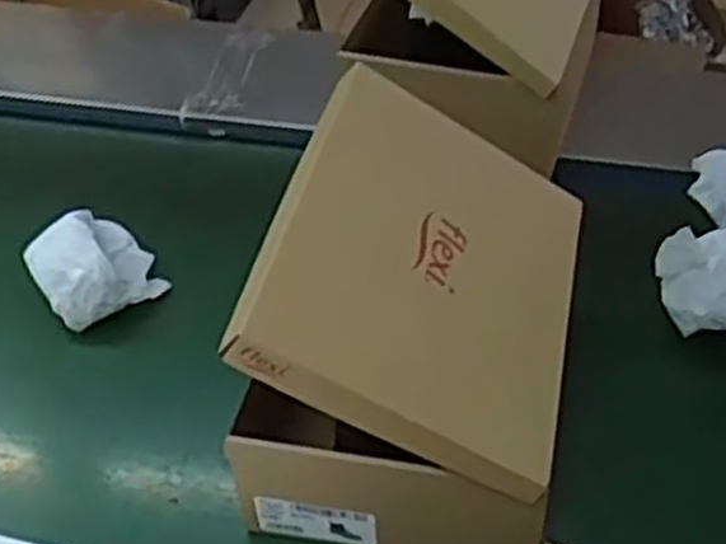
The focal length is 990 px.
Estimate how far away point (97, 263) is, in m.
0.981
